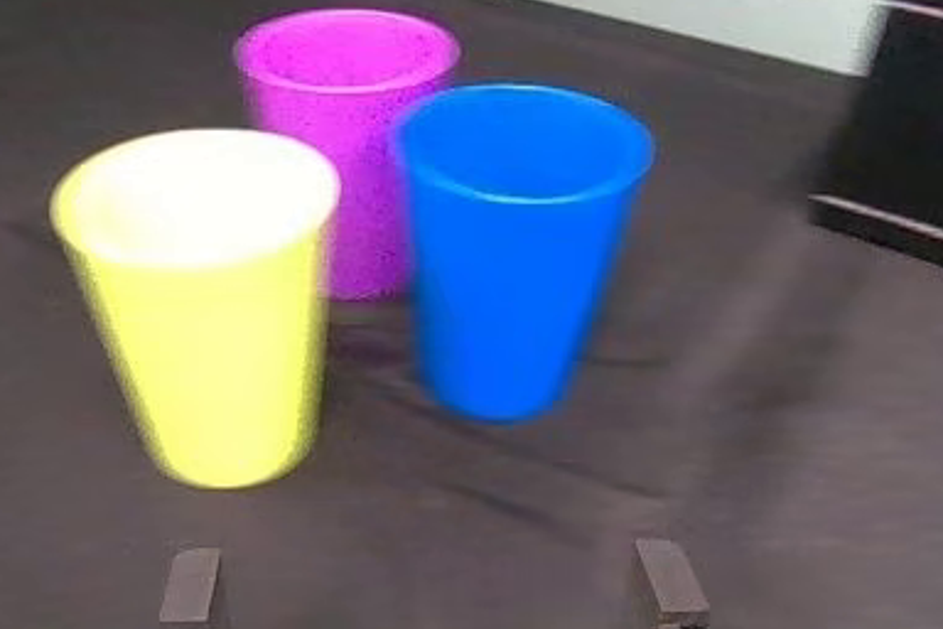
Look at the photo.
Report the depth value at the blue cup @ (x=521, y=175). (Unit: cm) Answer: 28.9 centimeters
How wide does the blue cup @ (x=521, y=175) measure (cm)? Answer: 5.5 centimeters
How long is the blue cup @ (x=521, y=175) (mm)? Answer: 94 millimeters
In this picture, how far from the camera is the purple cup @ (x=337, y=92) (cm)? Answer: 27.4 centimeters
